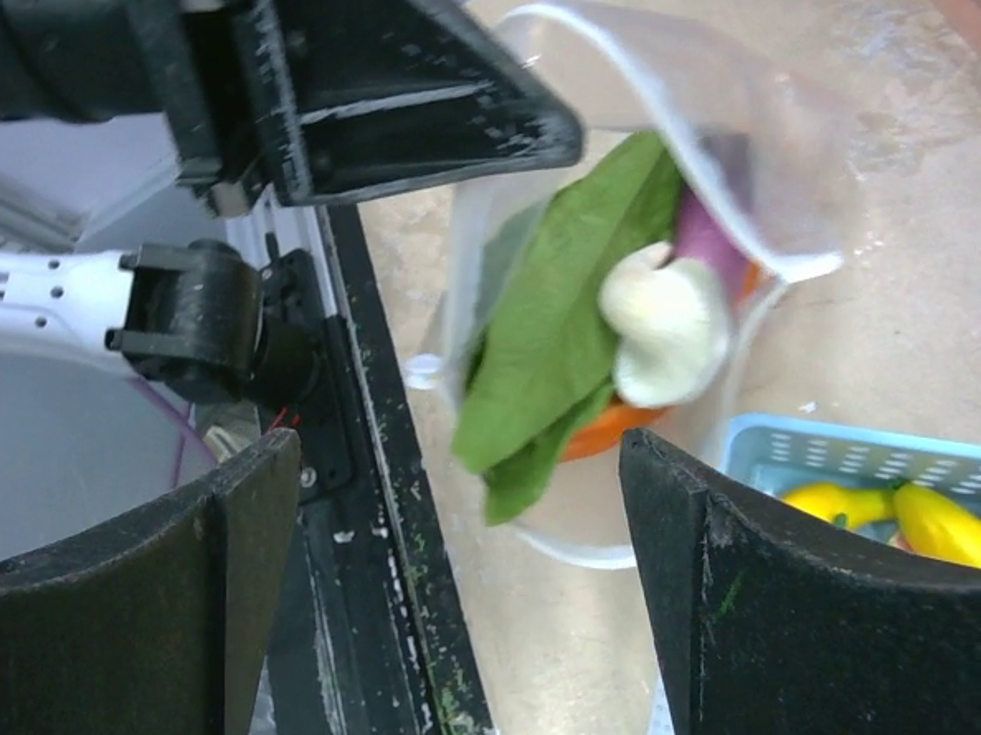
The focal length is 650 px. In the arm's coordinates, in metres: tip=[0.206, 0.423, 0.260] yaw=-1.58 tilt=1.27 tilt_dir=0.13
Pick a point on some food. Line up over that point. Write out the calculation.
Food: at (942, 531)
Going straight down, the gripper lands at: (647, 533)
Gap right in the image ≈ 0.129 m
Gap up in the image ≈ -0.009 m
Image right, in the arm's axes = (cos(yaw), sin(yaw)) = (cos(-1.58), sin(-1.58)) = (-0.009, -1.000)
Image up, in the arm's axes = (-sin(yaw), cos(yaw)) = (1.000, -0.009)
Move = gap right × image right + gap up × image up = 0.129 × (-0.009, -1.000) + (-0.009) × (1.000, -0.009) = (-0.010, -0.129) m
New position = tip + move = (0.206, 0.423) + (-0.010, -0.129) = (0.196, 0.294) m
Distance to move = √((-0.010)² + (-0.129)²) = 0.129 m
Already lined up (within 0.02 m)? 0.129 ≥ 0.02, so no
